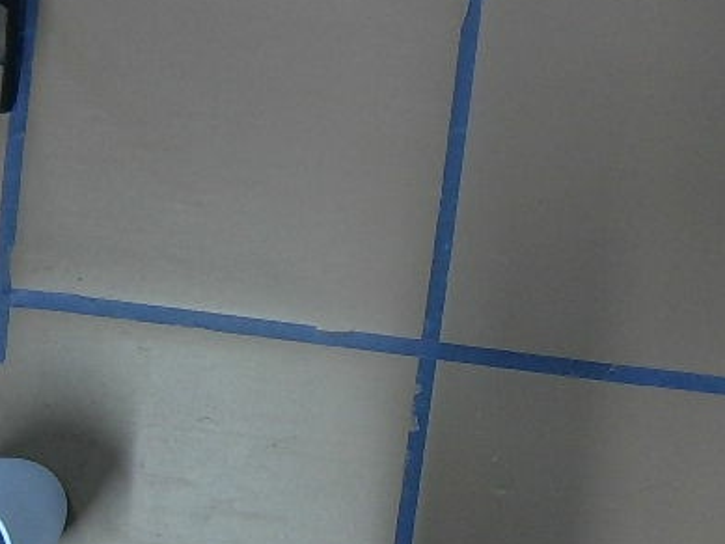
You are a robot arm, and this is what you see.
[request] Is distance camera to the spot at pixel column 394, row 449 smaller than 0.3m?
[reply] No
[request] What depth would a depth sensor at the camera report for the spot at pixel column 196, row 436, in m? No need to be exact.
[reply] 0.48
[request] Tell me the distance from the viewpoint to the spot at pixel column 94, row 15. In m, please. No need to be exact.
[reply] 0.49
